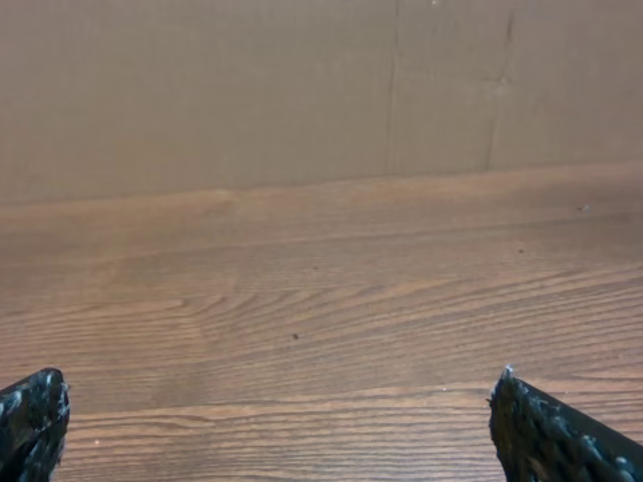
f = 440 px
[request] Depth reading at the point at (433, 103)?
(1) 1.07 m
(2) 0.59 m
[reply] 2
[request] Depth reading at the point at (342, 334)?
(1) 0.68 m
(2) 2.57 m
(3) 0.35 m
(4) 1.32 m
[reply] 3
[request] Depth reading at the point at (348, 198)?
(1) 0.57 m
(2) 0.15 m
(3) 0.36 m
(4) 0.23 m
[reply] 1
